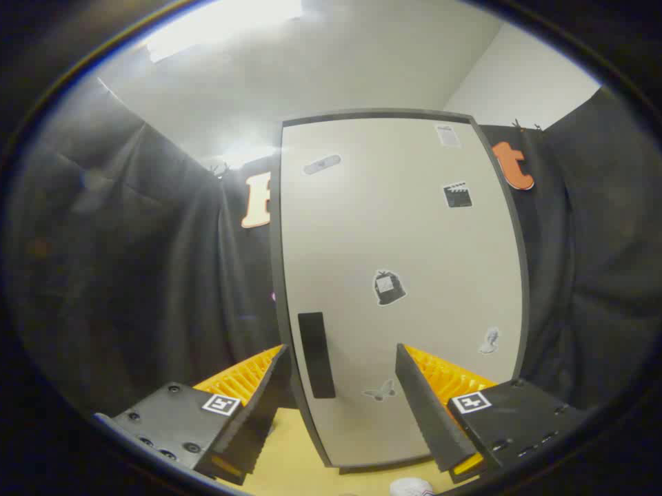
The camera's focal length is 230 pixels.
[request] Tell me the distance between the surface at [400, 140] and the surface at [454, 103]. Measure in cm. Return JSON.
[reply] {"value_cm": 202.5}
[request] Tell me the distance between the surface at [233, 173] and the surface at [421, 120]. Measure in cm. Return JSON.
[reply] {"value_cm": 106.6}
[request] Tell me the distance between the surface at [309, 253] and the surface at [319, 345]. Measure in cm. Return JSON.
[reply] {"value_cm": 12.1}
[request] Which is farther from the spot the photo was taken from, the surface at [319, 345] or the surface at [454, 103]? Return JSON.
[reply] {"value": "surface at [454, 103]"}
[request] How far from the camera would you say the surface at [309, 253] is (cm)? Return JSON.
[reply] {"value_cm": 25.7}
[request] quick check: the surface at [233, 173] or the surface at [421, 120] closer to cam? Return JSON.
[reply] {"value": "surface at [421, 120]"}
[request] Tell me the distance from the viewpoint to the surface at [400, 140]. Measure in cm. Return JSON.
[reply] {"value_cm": 27.7}
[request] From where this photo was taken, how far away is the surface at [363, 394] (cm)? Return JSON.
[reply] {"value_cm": 21.7}
